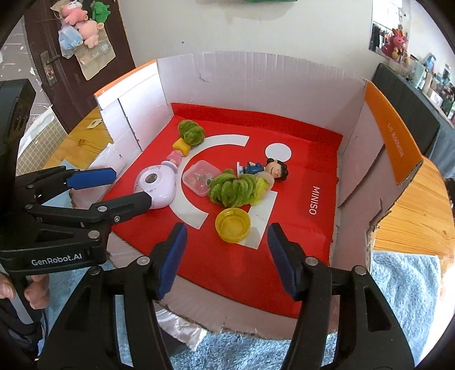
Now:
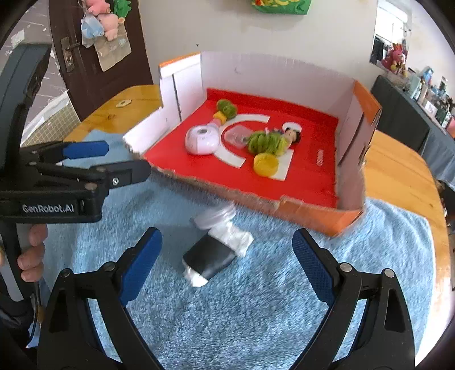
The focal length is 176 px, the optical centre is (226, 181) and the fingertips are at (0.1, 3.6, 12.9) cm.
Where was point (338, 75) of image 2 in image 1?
[342, 75]
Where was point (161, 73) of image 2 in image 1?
[100, 102]
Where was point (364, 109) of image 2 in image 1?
[387, 139]
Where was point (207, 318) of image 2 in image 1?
out of view
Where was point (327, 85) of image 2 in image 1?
[327, 90]
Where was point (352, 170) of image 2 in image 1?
[357, 234]
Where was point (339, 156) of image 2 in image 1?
[341, 194]
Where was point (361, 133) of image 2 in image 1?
[377, 176]
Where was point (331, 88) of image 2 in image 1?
[333, 93]
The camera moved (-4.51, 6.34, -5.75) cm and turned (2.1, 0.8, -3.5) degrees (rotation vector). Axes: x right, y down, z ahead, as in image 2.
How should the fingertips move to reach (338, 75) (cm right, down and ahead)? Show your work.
Match in image 1: (342, 75)
Lens distortion: too large to triangulate
Depth ~ 18.9 cm
Right of the camera ~ 17.0 cm
Down from the camera ~ -16.0 cm
Offset = (right, down, depth) - fingertips = (17.0, -16.0, 18.9) - (0.1, 3.6, 12.9) = (16.9, -19.6, 6.0) cm
Would closing now pinch that exact spot? no
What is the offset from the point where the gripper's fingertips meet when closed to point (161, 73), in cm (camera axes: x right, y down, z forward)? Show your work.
Match in image 1: (100, 102)
Lens distortion: too large to triangulate
Depth ~ 20.3 cm
Right of the camera ~ -9.1 cm
Down from the camera ~ -15.4 cm
Offset = (right, down, depth) - fingertips = (-9.1, -15.4, 20.3) - (0.1, 3.6, 12.9) = (-9.2, -19.0, 7.4) cm
Would closing now pinch that exact spot? no
